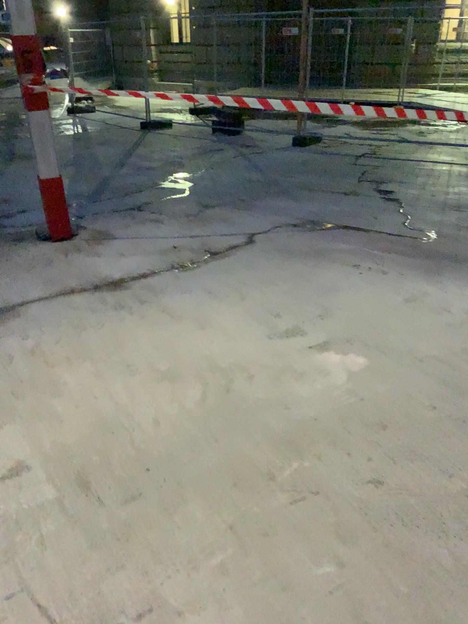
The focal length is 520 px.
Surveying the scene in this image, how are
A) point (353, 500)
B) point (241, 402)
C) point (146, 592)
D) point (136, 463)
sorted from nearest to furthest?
point (146, 592) < point (353, 500) < point (136, 463) < point (241, 402)

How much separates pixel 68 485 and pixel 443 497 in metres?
1.36

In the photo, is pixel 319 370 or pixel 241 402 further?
pixel 319 370

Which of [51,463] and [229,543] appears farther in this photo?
[51,463]

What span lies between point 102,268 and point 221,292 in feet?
3.18

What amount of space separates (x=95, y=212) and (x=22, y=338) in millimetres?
2325

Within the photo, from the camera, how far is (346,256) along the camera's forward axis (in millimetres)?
4074

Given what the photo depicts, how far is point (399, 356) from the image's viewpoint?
2.71 m

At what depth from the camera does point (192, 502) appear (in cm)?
183

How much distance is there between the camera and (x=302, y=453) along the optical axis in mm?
2059

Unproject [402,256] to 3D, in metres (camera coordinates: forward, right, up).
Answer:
(4.09, 1.34, 0.39)

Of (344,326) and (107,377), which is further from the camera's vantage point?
(344,326)

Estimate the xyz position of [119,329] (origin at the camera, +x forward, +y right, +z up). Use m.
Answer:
(2.99, -0.66, -0.14)

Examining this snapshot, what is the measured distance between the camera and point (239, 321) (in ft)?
10.1

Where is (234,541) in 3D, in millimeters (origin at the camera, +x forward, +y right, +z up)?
(1688, 3, -769)

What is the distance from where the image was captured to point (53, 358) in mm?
2695

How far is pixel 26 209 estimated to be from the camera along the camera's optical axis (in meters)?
4.82

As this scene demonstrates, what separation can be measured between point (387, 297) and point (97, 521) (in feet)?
7.60

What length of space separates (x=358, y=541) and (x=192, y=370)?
120 cm

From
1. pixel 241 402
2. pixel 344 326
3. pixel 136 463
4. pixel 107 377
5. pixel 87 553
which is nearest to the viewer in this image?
pixel 87 553

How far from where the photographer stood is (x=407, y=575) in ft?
5.14

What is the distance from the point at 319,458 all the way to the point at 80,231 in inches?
129

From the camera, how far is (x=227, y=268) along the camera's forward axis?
152 inches
